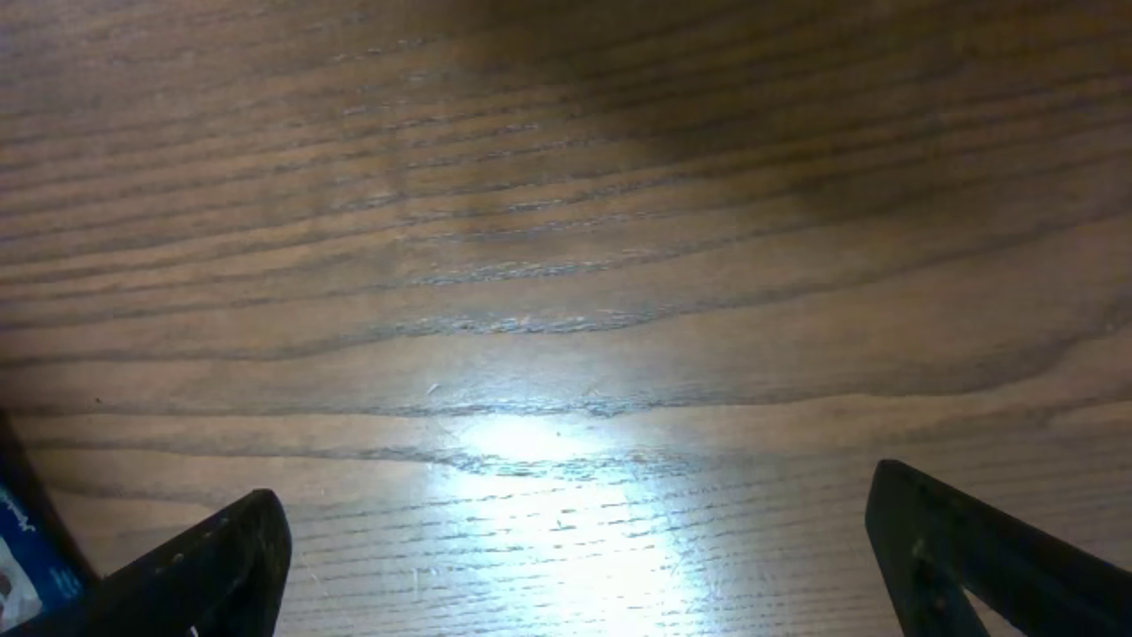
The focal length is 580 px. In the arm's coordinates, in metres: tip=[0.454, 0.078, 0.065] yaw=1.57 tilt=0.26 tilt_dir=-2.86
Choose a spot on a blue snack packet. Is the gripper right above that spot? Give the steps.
Blue snack packet: pixel (41, 584)
Spot straight below the gripper: (580, 392)
Offset right in the image ≈ -0.173 m
Offset up in the image ≈ -0.068 m
Image right, in the arm's axes = (cos(yaw), sin(yaw)) = (cos(1.57), sin(1.57)) = (0.001, 1.000)
Image up, in the arm's axes = (-sin(yaw), cos(yaw)) = (-1.000, 0.001)
Move = offset right × image right + offset up × image up = -0.173 × (0.001, 1.000) + (-0.068) × (-1.000, 0.001) = (0.068, -0.173) m
Goal = tip + move = (0.454, 0.078) + (0.068, -0.173) = (0.522, -0.095) m
Length of the move = √(0.068² + (-0.173)²) = 0.186 m
Lined up (within 0.02 m)? 0.186 ≥ 0.02, so no
